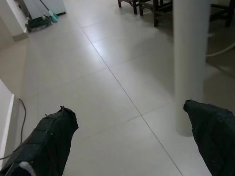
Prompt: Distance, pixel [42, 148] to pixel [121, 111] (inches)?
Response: roughly 37.7 in

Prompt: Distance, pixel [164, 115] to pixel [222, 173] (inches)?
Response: roughly 35.1 in

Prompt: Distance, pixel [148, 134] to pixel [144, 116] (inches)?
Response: roughly 4.4 in

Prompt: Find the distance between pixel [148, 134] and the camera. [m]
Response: roughly 0.867 m

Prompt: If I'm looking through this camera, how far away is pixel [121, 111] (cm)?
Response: roughly 101.5 cm

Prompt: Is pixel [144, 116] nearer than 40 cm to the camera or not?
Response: no

